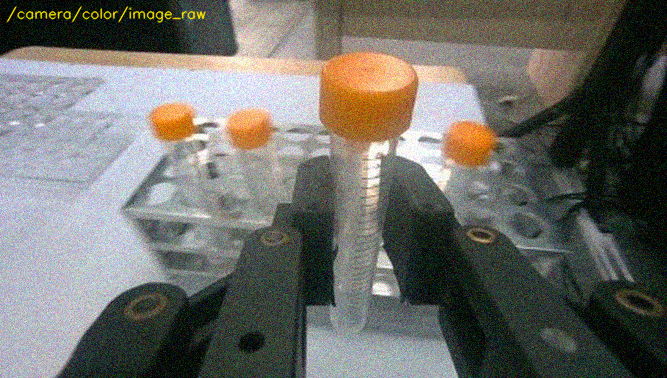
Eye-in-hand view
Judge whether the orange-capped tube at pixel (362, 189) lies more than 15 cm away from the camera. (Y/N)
N
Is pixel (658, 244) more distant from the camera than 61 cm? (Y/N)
Y
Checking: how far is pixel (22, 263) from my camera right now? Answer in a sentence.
Seen from the camera, pixel (22, 263) lies at a depth of 26 cm.
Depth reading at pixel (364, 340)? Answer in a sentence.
The estimated depth of pixel (364, 340) from the camera is 21 cm.
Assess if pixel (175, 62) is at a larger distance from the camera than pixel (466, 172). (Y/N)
Y
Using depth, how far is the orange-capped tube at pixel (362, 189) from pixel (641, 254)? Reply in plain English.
Straight-line distance, the orange-capped tube at pixel (362, 189) to pixel (641, 254): 147 cm.
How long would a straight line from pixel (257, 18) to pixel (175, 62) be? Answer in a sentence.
The direct distance between pixel (257, 18) and pixel (175, 62) works out to 259 cm.
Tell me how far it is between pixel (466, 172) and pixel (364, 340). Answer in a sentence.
Between pixel (466, 172) and pixel (364, 340), the distance is 12 cm.
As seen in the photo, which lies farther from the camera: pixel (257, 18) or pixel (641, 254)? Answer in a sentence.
Of pixel (257, 18) and pixel (641, 254), the more remote from the camera is pixel (257, 18).
